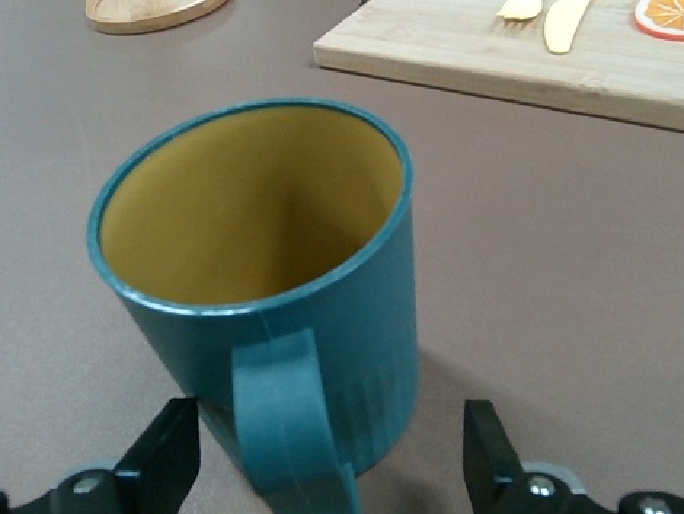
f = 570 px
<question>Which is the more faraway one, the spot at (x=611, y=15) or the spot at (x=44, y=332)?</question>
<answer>the spot at (x=611, y=15)</answer>
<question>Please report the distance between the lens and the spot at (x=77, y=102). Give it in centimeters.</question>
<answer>41.1 cm</answer>
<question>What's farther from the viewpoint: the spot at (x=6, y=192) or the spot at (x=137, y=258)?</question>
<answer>the spot at (x=6, y=192)</answer>
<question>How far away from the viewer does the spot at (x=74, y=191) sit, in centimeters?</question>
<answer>32.8 cm</answer>
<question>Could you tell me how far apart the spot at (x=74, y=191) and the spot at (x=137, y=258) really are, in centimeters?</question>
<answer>19.8 cm</answer>
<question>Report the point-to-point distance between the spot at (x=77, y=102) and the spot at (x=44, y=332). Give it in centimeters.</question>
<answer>22.4 cm</answer>
